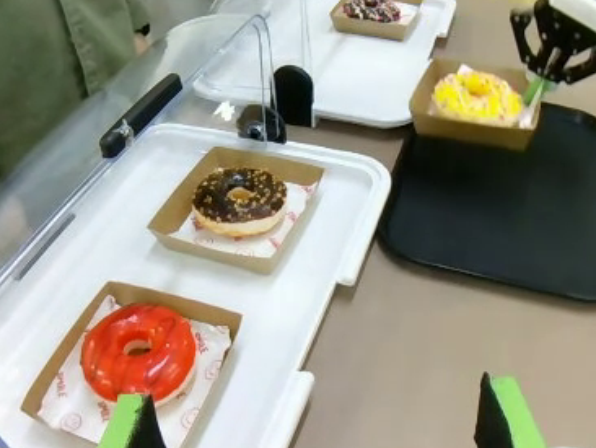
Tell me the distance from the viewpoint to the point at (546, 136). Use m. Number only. 0.698
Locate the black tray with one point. (518, 214)
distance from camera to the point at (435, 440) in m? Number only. 0.410
